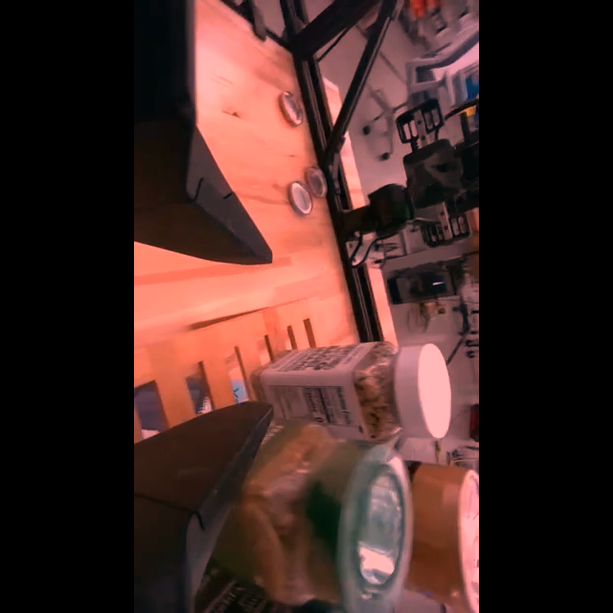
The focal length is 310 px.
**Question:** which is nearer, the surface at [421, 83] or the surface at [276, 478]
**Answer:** the surface at [276, 478]

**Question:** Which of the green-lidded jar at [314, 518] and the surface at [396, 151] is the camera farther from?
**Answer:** the surface at [396, 151]

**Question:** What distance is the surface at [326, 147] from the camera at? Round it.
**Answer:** 0.6 m

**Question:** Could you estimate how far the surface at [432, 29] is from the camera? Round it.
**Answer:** 4.0 m

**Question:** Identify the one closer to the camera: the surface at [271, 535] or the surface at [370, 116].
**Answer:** the surface at [271, 535]

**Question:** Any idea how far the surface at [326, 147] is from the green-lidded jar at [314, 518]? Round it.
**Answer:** 0.7 m

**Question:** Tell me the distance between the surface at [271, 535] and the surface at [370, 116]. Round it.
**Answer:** 3.3 m

